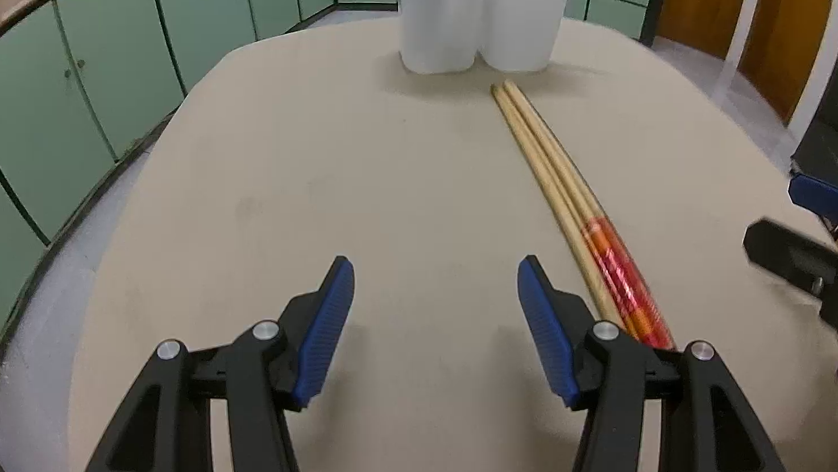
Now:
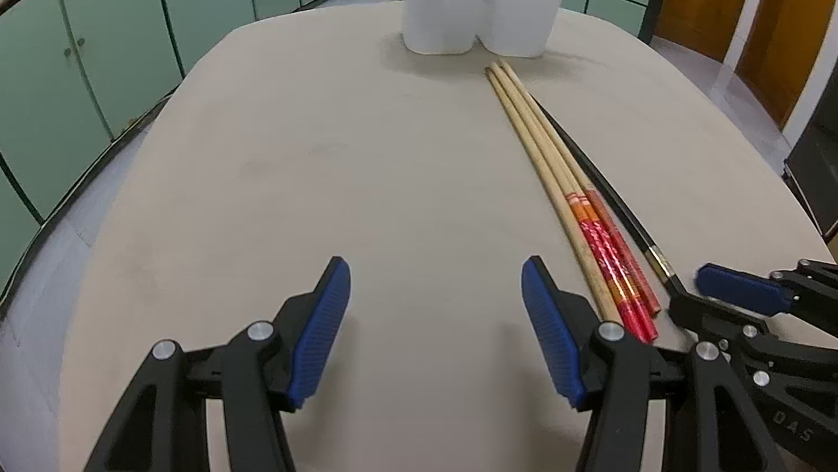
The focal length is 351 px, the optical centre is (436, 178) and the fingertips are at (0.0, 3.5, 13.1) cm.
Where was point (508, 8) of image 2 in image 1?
[509, 22]
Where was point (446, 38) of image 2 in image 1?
[446, 56]
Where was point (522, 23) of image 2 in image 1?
[524, 37]
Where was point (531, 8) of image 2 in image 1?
[533, 21]
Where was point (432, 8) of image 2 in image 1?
[429, 26]
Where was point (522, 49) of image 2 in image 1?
[525, 64]
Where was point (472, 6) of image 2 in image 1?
[471, 21]
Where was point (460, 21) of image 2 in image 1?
[459, 38]
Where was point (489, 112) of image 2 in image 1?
[494, 132]
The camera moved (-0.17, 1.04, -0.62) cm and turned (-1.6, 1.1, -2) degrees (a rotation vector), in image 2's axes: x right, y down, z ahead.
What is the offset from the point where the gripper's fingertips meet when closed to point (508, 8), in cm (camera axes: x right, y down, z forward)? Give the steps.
Match in image 1: (509, 22)
Lens distortion: too large to triangulate
Estimated depth ~ 28.5 cm
Right of the camera ~ 6.4 cm
Down from the camera ~ -15.3 cm
From the fingertips = (right, down, depth) - fingertips = (6.4, -15.3, 28.5) - (0.0, 3.5, 13.1) = (6.4, -18.8, 15.4) cm
Between the fingers? no
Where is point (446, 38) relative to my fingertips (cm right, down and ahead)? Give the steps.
Match in image 1: (446, 56)
Lens distortion: small
Corrected for the turn = (446, 56) rotated by (1.6, -1.1, 2) degrees = (444, 45)
Parallax in y = 45 - 38 = 7 px, too small to triangulate
Estimated depth ~ 29.5 cm
Right of the camera ~ 0.9 cm
Down from the camera ~ -12.4 cm
From the fingertips = (right, down, depth) - fingertips = (0.9, -12.4, 29.5) - (0.0, 3.5, 13.1) = (0.9, -15.9, 16.4) cm
Between the fingers? no
